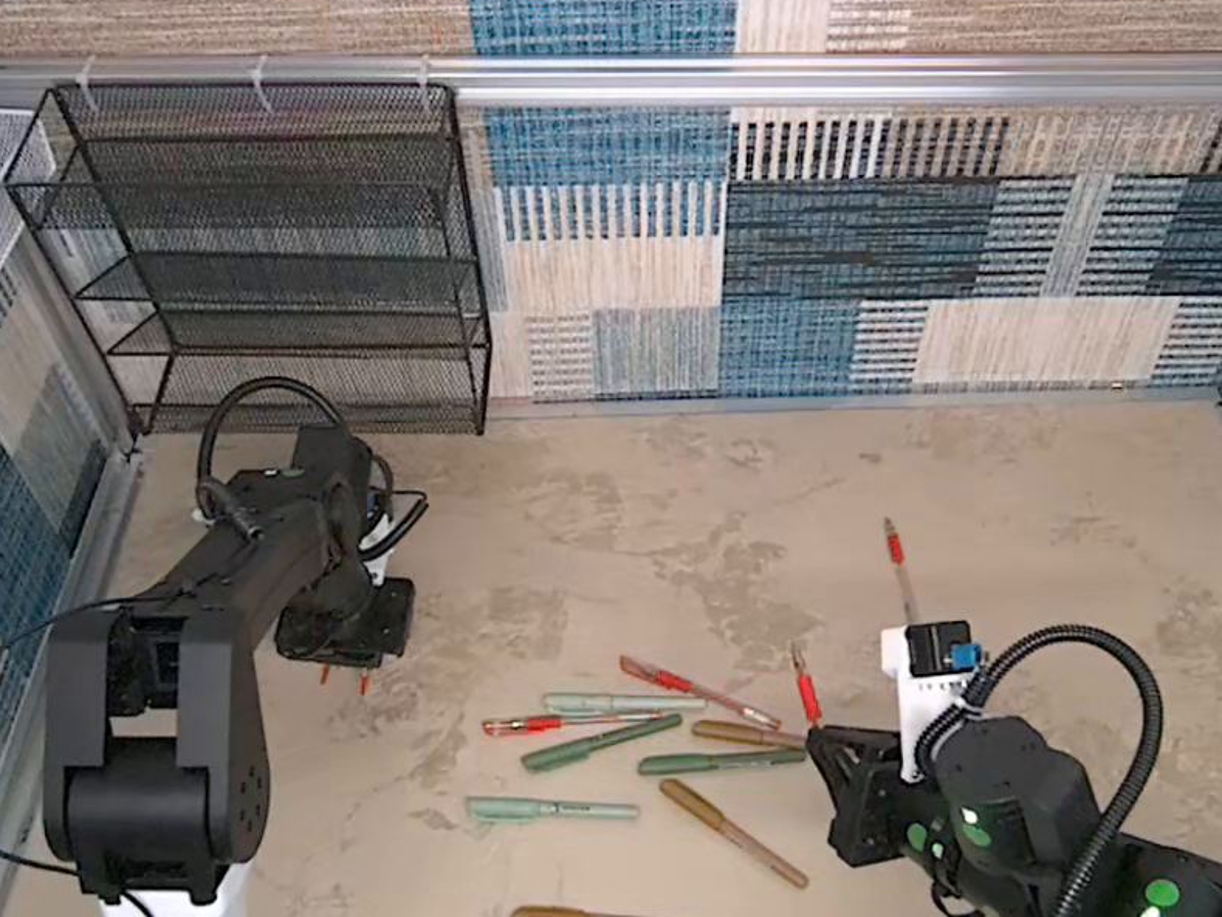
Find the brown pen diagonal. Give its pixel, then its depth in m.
(720, 823), 0.928 m
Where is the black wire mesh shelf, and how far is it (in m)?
(245, 257), 1.111 m
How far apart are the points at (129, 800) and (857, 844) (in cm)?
39.4
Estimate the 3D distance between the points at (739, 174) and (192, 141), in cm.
47.9
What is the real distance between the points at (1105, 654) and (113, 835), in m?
0.518
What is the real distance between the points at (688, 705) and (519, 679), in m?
0.151
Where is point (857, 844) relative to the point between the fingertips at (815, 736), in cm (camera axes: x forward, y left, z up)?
-10.0, -1.0, -4.5
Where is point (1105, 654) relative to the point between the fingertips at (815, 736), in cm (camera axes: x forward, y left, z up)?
-14.1, -13.8, 7.1
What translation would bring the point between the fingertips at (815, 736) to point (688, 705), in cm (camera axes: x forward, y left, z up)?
21.9, 7.6, -1.4
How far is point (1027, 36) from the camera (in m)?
0.960
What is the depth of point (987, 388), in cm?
126.1
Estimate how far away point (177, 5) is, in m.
0.920
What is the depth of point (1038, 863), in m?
0.585
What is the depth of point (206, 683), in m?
0.565
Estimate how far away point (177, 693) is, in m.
0.564
